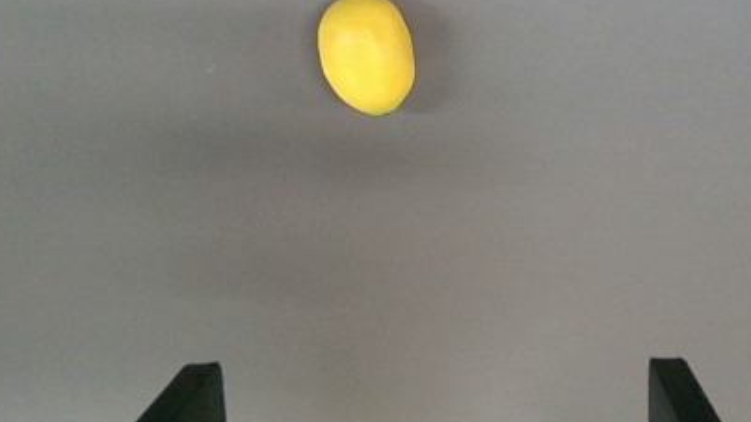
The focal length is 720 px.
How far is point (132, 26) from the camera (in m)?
0.54
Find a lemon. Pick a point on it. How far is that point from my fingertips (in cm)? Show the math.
Where the fingertips would meet: at (436, 372), depth ≈ 16.4 cm
Lemon: at (365, 43), depth ≈ 48.2 cm
Ahead = object depth - fingertip depth = 48.2 - 16.4 = 31.8 cm
Right of the fingertips ≈ -6.9 cm
Down from the fingertips ≈ -10.5 cm
Distance = sqrt(ahead^2 + right^2 + down^2) = sqrt(31.8^2 + (-6.9)^2 + (-10.5)^2) = 34.2 cm
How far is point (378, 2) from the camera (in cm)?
49.0
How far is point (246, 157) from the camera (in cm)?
56.1
